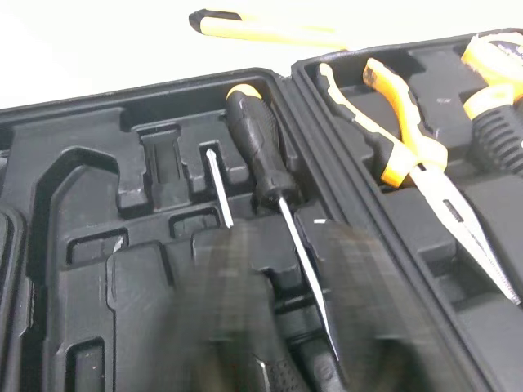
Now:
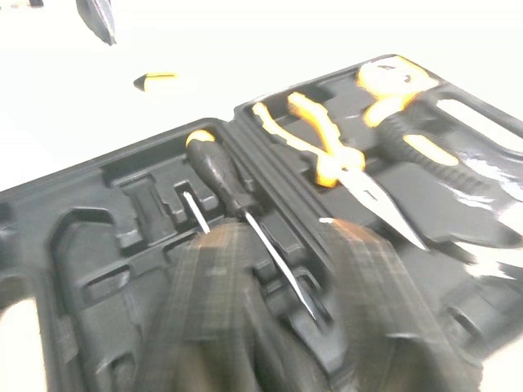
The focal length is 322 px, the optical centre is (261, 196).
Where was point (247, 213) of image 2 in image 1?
[281, 197]
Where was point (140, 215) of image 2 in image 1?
[153, 172]
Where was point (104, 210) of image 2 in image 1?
[112, 157]
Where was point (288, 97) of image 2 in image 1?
[367, 61]
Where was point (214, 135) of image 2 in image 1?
[261, 93]
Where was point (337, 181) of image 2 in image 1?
[408, 180]
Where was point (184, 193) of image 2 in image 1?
[208, 156]
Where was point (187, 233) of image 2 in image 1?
[202, 205]
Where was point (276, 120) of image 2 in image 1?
[342, 89]
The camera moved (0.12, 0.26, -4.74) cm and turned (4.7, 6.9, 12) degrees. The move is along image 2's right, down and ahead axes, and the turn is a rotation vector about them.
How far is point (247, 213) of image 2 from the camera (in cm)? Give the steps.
Same point in image 1: (281, 197)
Lens distortion: small
Corrected for the turn = (281, 197) rotated by (-4.7, -6.9, -12) degrees = (245, 223)
Shift in y = 223 - 213 = 10 px
Pixels from centre = 223 - 196 = 27 px
Depth = (focal length * move down - pixels from centre * move ahead) / shift = (322 * 0.26 - 27 * (-4.74)) / 10 = (83.72 - (-127.98)) / 10 = 211.7 / 10 = 21.2 cm
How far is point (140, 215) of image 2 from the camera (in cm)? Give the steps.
Same point in image 1: (153, 172)
Lens distortion: small
Corrected for the turn = (153, 172) rotated by (-4.7, -6.9, -12) degrees = (108, 226)
Shift in x = 108 - 140 = -32 px
Pixels from centre = 108 - 261 = -153 px
Depth = (focal length * move right - pixels from centre * move ahead) / shift = (322 * 0.12 - (-153) * (-4.74)) / (-32) = (38.64 - 725.22) / (-32) = -686.58 / (-32) = 21.5 cm
